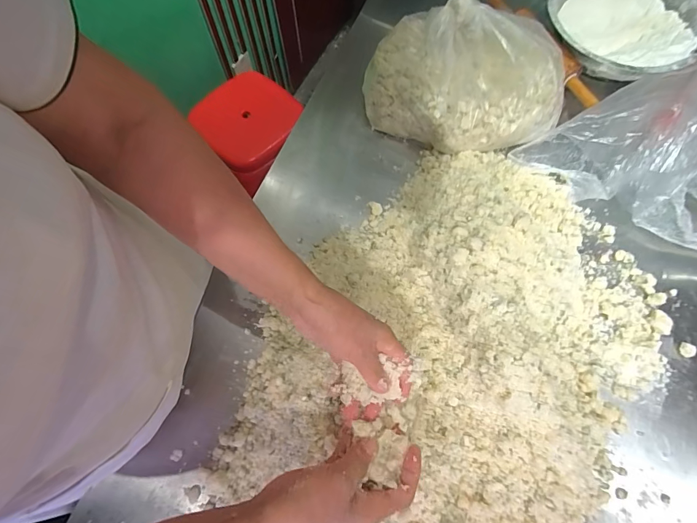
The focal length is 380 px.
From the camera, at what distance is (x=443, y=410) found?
1.635 ft

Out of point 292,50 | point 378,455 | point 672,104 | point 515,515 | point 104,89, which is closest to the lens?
point 104,89

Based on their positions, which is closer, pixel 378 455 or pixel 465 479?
pixel 378 455

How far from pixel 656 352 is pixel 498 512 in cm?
31.9

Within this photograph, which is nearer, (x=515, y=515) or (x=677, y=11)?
(x=515, y=515)

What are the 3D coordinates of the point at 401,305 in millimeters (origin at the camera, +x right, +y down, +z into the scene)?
(77, 63, 550)

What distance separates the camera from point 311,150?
689 mm

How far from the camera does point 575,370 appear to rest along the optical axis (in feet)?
1.715

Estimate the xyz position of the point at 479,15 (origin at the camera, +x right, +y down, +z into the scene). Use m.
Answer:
(0.192, -0.361, 0.559)

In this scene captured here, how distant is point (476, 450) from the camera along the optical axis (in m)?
0.475

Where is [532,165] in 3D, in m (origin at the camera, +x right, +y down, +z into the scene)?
(0.300, -0.157, 0.622)

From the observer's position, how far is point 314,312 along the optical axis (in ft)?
1.166

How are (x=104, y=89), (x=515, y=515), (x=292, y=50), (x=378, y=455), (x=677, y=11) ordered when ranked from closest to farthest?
1. (x=104, y=89)
2. (x=378, y=455)
3. (x=515, y=515)
4. (x=677, y=11)
5. (x=292, y=50)

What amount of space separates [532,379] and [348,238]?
1.052 ft

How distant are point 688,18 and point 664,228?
42.8 centimetres

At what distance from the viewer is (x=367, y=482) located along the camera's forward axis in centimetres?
34.8

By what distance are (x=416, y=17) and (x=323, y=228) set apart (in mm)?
443

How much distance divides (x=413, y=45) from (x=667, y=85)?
0.405 m

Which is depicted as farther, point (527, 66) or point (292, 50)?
point (292, 50)

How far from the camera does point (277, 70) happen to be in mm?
1540

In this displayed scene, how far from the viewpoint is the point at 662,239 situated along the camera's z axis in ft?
1.992

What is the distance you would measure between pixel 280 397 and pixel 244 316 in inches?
5.61

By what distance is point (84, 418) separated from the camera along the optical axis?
0.284 meters
